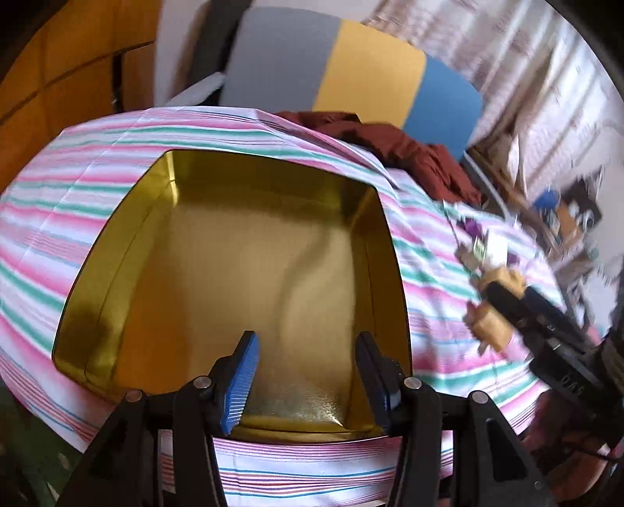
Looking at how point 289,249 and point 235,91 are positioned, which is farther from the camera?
point 235,91

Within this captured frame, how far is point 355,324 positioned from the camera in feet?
0.76

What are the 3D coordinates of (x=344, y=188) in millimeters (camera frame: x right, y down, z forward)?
(48, -107, 289)

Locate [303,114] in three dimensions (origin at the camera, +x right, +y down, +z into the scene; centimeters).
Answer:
(-0.9, -47.0, 59.8)

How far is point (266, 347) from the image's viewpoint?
0.20m

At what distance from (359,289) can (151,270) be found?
0.22 m

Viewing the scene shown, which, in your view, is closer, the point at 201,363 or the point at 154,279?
the point at 201,363

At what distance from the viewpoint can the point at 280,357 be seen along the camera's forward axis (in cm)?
19.5

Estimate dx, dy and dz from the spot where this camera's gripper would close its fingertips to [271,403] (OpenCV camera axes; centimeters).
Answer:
(-2.8, 7.1, 4.1)

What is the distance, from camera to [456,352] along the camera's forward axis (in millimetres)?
241

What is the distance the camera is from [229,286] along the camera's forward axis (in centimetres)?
21.7

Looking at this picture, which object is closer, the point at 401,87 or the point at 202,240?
the point at 202,240

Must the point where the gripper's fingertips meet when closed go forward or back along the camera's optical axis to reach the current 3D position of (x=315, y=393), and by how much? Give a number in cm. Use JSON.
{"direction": "forward", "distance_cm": 5.4}

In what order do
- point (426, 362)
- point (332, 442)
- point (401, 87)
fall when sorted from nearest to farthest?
1. point (332, 442)
2. point (426, 362)
3. point (401, 87)

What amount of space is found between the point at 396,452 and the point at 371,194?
28.8cm

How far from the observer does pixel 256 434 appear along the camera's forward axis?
5.70 inches

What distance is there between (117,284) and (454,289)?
410mm

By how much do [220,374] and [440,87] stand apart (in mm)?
1182

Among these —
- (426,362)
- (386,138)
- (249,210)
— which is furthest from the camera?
(386,138)

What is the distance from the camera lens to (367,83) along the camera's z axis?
2.265ft

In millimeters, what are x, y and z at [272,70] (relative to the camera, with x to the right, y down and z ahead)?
(-129, -755, 652)

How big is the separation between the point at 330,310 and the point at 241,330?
88mm

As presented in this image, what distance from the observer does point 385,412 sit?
6.8cm

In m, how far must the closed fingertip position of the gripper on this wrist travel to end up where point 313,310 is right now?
0.10

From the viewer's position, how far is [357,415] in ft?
0.59

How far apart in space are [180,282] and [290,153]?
260 mm

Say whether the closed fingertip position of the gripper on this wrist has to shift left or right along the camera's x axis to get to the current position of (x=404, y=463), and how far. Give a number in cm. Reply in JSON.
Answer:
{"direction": "right", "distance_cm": 2.7}
